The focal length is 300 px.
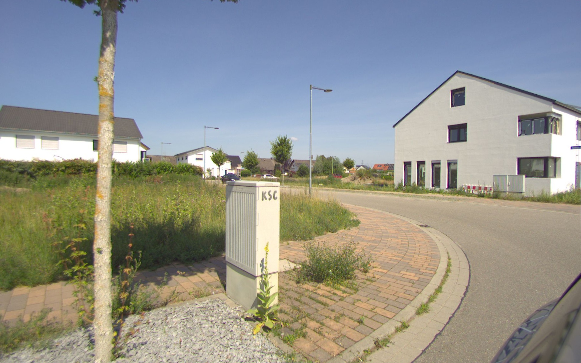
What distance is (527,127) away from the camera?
23.7 m

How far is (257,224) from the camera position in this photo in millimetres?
7219

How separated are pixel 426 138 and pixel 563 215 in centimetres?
1609

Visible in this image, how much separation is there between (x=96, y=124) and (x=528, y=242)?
148 ft

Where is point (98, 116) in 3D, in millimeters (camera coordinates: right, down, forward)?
(-26473, -8425, 42300)

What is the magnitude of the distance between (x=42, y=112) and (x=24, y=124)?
5.16 m

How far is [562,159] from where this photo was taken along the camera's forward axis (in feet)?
66.6

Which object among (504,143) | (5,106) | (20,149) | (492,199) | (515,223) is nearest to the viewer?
(515,223)

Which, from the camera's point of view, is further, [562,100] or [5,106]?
[5,106]

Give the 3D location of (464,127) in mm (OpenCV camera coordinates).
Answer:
(16679, -4526, 28111)

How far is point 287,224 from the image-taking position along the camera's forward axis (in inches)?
285

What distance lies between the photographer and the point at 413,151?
27651 millimetres

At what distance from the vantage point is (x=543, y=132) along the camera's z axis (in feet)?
64.3

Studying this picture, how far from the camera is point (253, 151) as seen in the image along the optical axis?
6430 cm

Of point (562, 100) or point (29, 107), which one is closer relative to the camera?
point (562, 100)

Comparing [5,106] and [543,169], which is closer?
[543,169]

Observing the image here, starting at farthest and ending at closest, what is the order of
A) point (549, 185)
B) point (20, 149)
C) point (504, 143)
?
point (20, 149) > point (504, 143) > point (549, 185)

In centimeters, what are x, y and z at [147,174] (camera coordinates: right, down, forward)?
(-1327, -28, 2869)

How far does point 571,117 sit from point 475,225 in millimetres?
18115

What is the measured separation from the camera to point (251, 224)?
757 cm

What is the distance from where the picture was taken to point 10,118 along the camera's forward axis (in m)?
34.2

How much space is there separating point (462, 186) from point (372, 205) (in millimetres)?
8574

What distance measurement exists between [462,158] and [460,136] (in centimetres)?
178
